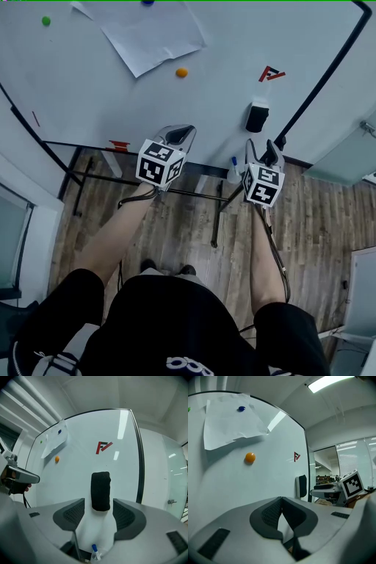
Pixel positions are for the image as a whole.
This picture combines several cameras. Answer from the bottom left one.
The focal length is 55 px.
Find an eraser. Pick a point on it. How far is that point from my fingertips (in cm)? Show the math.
Where the fingertips would meet: at (94, 496), depth ≈ 10.7 cm
Eraser: at (100, 491), depth ≈ 15.0 cm
Forward = object depth − fingertip depth = 15.0 − 10.7 = 4.3 cm
Right of the fingertips ≈ 1.5 cm
Down from the fingertips ≈ 0.6 cm
Total distance = √(forward² + right² + down²) = √(4.3² + 1.5² + 0.6²) = 4.6 cm
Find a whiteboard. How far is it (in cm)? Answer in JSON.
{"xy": [76, 458], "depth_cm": 22.2}
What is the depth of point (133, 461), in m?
0.171
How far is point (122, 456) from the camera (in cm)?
18.2
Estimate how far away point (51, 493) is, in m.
0.225
